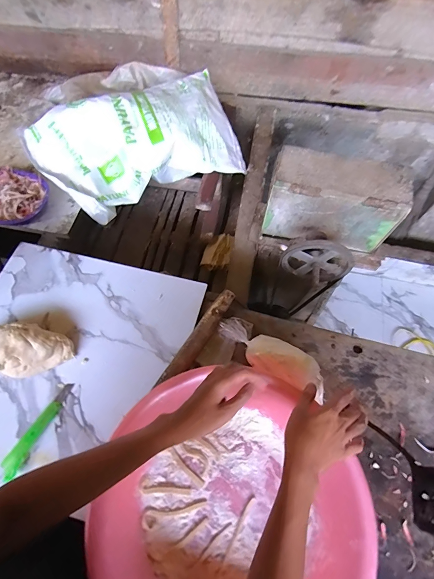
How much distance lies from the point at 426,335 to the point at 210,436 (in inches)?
56.44

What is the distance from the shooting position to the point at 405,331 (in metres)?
1.574

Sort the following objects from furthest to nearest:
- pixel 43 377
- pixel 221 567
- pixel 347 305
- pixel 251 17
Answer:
pixel 347 305, pixel 251 17, pixel 43 377, pixel 221 567

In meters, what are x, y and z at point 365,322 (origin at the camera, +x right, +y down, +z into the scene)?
(0.735, 0.164, 1.580)

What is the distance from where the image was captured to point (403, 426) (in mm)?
628

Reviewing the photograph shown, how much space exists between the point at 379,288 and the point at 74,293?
4.930ft

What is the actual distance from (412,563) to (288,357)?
0.396m

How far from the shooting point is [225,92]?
140.5 cm

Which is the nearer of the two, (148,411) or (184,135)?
(148,411)

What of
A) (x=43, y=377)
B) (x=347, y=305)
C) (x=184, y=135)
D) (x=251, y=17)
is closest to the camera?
(x=43, y=377)

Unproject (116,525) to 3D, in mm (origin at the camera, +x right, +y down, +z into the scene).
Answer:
(-156, 367, 496)

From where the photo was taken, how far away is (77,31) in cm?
126.9

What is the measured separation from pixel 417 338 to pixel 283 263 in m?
1.051

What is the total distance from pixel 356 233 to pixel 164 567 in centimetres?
88.5

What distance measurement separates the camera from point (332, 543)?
494 millimetres

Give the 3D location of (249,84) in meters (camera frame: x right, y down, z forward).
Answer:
(0.141, -0.882, 1.371)

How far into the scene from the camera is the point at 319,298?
1.192m

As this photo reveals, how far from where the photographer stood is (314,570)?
502 millimetres

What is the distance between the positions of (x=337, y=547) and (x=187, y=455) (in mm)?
275

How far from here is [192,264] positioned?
1201 millimetres

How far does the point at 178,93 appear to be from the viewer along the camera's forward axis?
1.121 metres

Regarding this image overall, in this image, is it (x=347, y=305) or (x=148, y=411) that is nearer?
(x=148, y=411)

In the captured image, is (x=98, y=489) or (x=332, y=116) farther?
(x=332, y=116)
